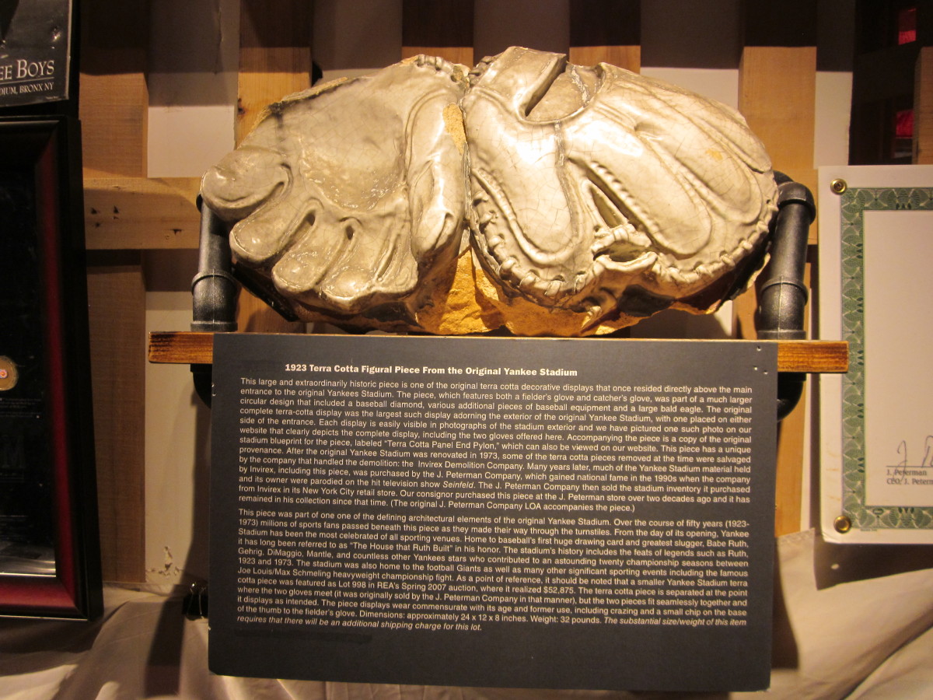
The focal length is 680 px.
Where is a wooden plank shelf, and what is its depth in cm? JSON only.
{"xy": [787, 353], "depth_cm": 69.7}
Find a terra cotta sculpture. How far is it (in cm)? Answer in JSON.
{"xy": [495, 197], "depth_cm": 70.5}
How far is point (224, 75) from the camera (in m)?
1.017
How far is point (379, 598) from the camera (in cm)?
70.4
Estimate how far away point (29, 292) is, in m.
0.917
